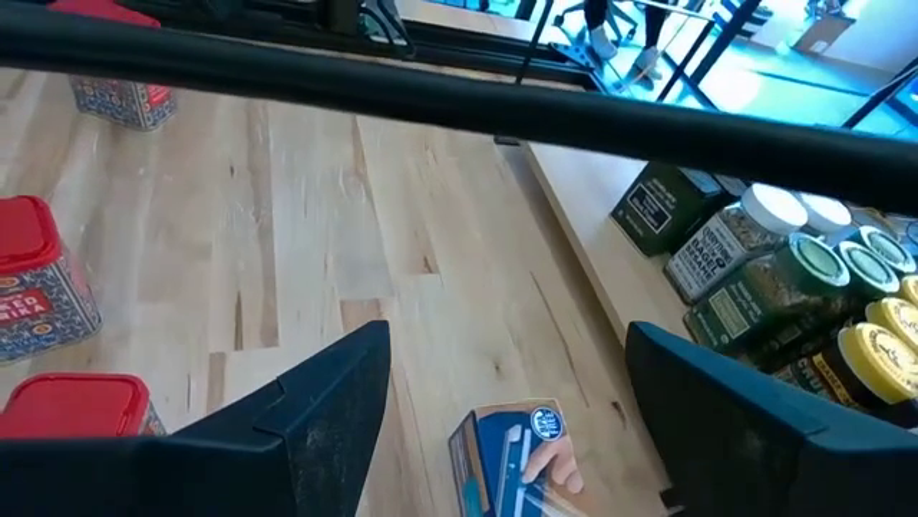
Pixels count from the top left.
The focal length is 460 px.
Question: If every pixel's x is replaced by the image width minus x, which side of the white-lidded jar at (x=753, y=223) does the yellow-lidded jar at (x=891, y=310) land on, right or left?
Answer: left

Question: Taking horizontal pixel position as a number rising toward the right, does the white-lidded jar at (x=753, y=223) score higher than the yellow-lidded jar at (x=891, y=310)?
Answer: no

